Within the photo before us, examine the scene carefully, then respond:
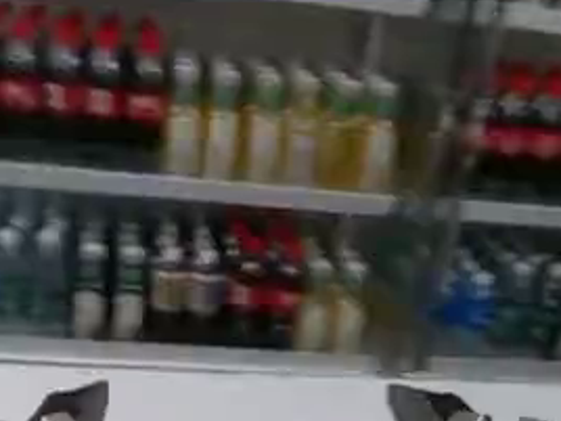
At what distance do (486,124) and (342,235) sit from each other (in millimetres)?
371

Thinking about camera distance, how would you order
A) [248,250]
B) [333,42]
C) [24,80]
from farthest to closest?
[333,42] → [248,250] → [24,80]

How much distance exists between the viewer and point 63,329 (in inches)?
49.55

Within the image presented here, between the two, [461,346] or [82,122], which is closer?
[82,122]

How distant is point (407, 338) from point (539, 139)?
455 millimetres

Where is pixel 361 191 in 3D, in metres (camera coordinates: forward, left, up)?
(1.309, -0.146, 0.034)

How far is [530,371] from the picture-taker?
143.7 cm

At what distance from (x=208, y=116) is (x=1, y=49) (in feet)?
1.205

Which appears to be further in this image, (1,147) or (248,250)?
(248,250)

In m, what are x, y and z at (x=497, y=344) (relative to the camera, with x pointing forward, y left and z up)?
(1.466, -0.442, -0.277)

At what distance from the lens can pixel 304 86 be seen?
48.97 inches

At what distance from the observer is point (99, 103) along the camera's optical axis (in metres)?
1.160

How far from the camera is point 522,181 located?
4.586 ft

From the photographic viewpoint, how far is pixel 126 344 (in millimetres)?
1258

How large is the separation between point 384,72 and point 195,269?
67.2 centimetres

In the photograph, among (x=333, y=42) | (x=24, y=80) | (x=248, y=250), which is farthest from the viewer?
(x=333, y=42)

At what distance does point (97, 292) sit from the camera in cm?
124.7

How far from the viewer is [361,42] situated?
1.610m

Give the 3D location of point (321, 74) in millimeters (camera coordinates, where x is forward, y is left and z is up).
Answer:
(1351, -75, 261)

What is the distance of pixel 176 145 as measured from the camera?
3.979ft

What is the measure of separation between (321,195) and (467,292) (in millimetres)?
375

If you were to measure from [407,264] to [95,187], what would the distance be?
1.889ft

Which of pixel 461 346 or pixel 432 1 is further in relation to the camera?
pixel 461 346
